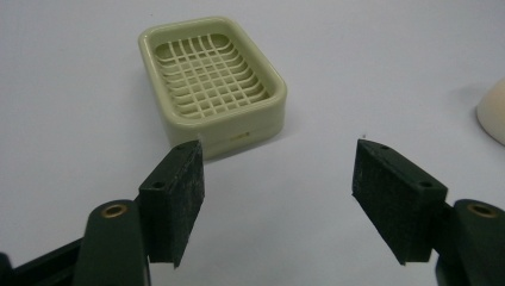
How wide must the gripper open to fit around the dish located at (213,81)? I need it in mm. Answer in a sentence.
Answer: It's about 84 mm across.
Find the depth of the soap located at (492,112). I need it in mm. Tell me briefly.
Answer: 195 mm or so.
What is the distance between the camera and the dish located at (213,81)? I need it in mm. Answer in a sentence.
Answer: The depth is 201 mm.
